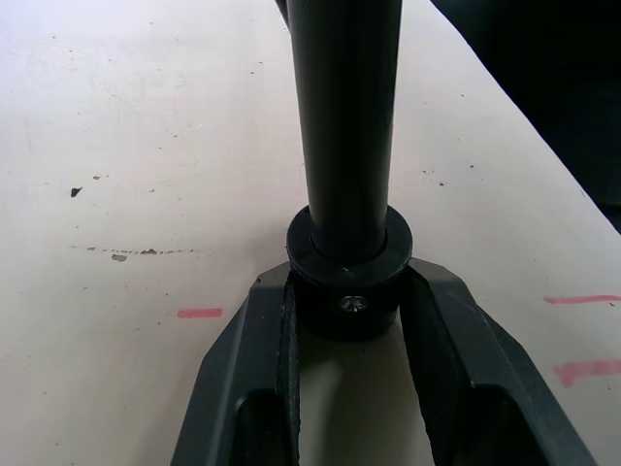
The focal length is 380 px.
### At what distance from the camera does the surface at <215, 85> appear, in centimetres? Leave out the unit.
15.7

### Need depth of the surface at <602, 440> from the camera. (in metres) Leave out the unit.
0.075

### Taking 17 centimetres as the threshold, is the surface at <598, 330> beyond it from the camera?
No

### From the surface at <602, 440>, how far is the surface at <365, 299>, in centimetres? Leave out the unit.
5.4

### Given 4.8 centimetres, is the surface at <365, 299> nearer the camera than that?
No

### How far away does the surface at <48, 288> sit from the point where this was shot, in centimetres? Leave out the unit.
9.4

